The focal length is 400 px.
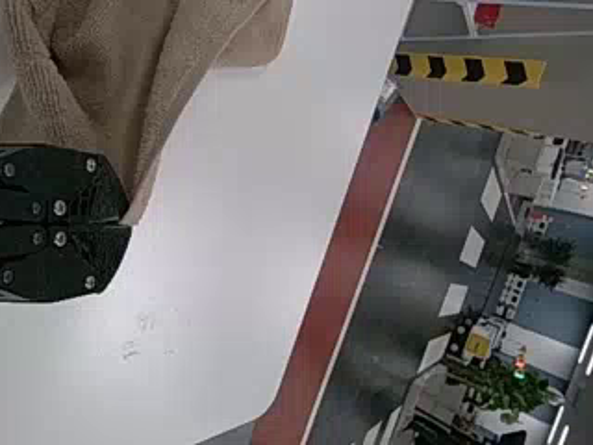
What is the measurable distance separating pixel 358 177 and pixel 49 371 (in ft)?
7.940

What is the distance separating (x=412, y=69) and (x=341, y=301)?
1622 millimetres

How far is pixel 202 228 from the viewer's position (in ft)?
1.295

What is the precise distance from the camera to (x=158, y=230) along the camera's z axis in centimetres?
34.9

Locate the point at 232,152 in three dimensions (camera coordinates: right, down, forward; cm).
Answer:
(-6.5, -6.9, 39.9)

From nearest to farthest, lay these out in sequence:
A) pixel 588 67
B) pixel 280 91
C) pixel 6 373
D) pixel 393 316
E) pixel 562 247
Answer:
pixel 6 373 < pixel 280 91 < pixel 588 67 < pixel 393 316 < pixel 562 247

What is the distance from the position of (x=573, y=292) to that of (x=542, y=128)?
482.27 inches

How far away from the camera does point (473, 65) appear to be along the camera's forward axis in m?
2.124

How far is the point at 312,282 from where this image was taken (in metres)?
0.623

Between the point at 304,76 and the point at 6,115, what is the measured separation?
31.6 cm

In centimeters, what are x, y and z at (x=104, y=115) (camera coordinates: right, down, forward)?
(-12.1, -6.7, 24.3)

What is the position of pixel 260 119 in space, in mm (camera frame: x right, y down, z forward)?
(-39, -107, 418)

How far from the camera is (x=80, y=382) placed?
1.073ft

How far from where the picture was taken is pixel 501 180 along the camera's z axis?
723.0cm

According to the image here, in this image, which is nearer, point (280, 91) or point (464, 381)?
point (280, 91)

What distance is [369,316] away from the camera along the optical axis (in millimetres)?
3599

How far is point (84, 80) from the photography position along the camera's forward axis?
0.241 m

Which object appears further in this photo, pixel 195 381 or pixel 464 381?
pixel 464 381

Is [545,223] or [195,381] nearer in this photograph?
[195,381]

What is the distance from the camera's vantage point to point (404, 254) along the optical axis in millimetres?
3946

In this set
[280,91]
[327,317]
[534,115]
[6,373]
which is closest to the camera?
[6,373]

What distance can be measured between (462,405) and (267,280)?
9414 mm

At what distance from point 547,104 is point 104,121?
8.111 ft
